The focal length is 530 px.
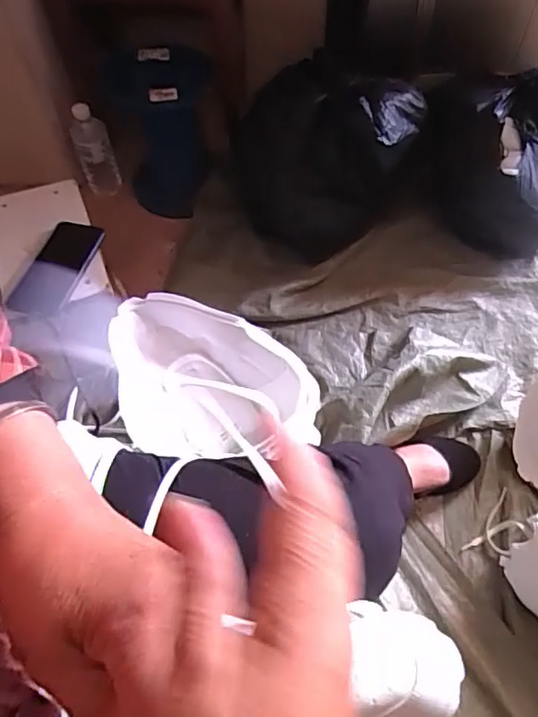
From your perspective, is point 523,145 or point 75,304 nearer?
point 75,304

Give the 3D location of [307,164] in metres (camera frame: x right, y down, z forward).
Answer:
(0.074, -0.376, 0.987)

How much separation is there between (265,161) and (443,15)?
23.77 inches

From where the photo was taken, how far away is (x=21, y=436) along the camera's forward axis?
11.88 inches

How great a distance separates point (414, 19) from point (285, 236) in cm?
62.7

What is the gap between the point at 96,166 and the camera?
1132 mm

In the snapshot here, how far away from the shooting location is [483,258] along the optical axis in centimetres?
108.7

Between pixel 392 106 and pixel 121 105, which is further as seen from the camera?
pixel 121 105

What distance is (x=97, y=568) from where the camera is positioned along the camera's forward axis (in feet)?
0.851

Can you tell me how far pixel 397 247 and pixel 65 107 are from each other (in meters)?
0.733

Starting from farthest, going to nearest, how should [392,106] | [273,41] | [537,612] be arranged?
[273,41], [392,106], [537,612]

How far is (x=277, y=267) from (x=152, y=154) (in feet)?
1.186

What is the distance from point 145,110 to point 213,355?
682 mm

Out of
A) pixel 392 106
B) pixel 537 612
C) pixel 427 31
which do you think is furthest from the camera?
pixel 427 31

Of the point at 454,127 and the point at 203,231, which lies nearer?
the point at 454,127

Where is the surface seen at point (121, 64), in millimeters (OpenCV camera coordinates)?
(-286, -575, 1009)

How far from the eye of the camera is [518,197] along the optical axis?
0.975m

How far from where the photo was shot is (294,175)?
101.8 centimetres

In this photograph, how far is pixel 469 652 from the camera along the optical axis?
768 mm

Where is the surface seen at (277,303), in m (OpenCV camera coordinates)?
(0.018, -0.111, 1.022)

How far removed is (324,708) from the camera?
18.8 cm

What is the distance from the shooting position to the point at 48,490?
28.9cm

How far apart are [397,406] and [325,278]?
29.5 centimetres
